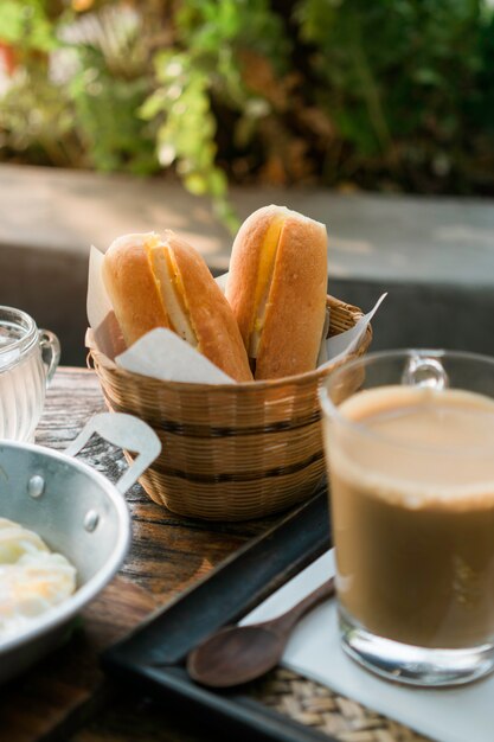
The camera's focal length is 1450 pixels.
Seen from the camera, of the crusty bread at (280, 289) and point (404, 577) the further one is the crusty bread at (280, 289).
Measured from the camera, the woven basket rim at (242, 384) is 28.7 inches away.
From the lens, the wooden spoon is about 25.7 inches away.
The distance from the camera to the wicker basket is 29.4 inches.
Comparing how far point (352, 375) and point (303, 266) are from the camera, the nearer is point (352, 375).
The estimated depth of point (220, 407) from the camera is 28.9 inches.
